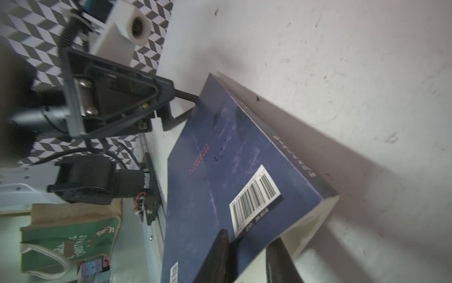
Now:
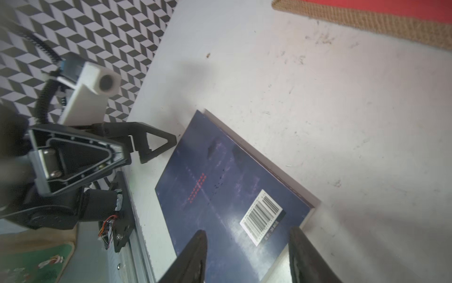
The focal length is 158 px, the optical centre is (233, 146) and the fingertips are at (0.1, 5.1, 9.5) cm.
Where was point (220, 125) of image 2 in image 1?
[233, 86]
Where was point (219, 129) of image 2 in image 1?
[227, 93]
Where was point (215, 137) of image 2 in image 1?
[222, 102]
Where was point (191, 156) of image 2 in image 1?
[200, 124]
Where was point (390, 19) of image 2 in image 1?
out of view
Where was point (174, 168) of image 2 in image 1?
[184, 138]
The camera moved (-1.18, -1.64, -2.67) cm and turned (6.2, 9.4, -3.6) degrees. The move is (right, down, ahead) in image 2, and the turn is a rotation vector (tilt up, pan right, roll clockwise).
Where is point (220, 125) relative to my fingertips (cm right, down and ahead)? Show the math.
Same point in image 1: (233, 86)
Lens distortion: small, but non-square pixels can throw off triangulation
Estimated depth: about 22.0 cm
Right of the camera: about -1.8 cm
Down from the camera: about -2.7 cm
Offset = (right, down, depth) - fingertips = (-1.8, -2.7, 22.0) - (0.1, 5.1, 9.5) = (-1.9, -7.8, 12.5) cm
Between the fingers? no
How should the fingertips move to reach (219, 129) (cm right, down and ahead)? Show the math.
Same point in image 1: (227, 93)
Lens distortion: small, but non-square pixels can throw off triangulation
Estimated depth: about 20.7 cm
Right of the camera: about -1.9 cm
Down from the camera: about -2.0 cm
Offset = (right, down, depth) - fingertips = (-1.9, -2.0, 20.7) - (0.1, 5.1, 9.5) = (-2.0, -7.1, 11.2) cm
Between the fingers? no
